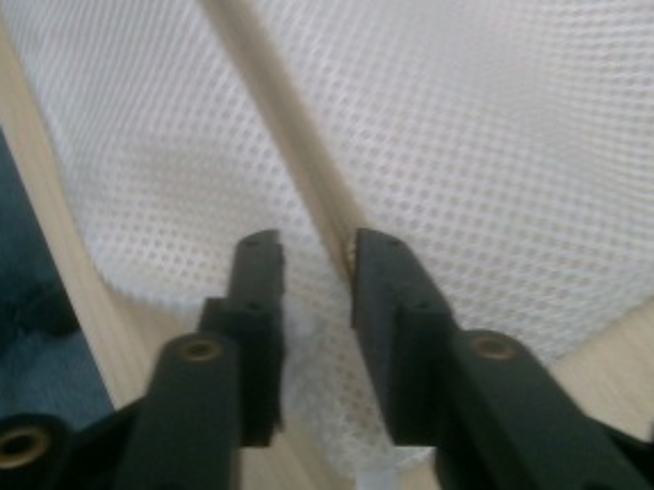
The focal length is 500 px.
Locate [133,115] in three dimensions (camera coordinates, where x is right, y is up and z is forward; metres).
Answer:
(-0.057, 0.039, 0.141)

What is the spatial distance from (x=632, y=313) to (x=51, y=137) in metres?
0.188

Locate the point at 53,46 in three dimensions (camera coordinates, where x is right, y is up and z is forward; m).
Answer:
(-0.094, 0.069, 0.160)

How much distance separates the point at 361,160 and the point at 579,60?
0.287 ft

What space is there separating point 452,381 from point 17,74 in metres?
0.187

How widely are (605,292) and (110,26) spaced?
0.543 ft

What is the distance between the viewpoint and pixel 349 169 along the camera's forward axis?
12.0 centimetres

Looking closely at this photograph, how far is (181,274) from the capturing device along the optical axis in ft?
0.431

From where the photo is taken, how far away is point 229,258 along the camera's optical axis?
4.91 inches

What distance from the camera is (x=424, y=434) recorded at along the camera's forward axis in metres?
0.078

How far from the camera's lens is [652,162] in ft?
0.503

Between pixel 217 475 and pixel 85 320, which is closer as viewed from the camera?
pixel 217 475

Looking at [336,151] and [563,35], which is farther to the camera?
[563,35]

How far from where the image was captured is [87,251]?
0.496ft

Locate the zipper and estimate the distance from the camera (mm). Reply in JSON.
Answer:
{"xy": [292, 135], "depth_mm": 130}

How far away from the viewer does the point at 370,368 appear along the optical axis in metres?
0.088

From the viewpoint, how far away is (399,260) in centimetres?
9.0

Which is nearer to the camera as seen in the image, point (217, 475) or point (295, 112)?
point (217, 475)
